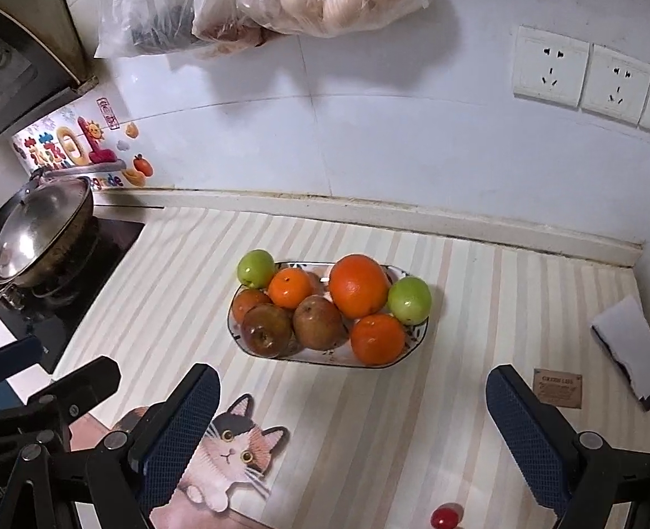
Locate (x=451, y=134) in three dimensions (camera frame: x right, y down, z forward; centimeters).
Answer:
(16.4, -17.1, 40.7)

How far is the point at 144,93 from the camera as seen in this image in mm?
507

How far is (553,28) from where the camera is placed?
0.241 meters

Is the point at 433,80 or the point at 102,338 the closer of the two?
the point at 433,80

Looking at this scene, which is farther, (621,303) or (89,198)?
(89,198)

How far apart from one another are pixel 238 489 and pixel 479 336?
1.196ft

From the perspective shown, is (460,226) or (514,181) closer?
(514,181)

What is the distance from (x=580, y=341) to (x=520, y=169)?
25.4 centimetres

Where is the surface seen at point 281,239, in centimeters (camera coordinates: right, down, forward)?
(-7.6, -4.3, 59.5)

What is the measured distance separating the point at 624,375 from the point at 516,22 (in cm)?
46.6

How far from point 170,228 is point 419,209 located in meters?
0.503

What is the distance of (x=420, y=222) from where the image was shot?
534mm

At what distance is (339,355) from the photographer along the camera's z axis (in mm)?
423

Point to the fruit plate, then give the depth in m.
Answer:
[413,342], 0.403 m

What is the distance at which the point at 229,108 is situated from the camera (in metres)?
0.491

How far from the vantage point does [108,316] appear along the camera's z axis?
557 mm

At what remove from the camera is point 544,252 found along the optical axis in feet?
1.568

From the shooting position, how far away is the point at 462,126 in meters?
0.391
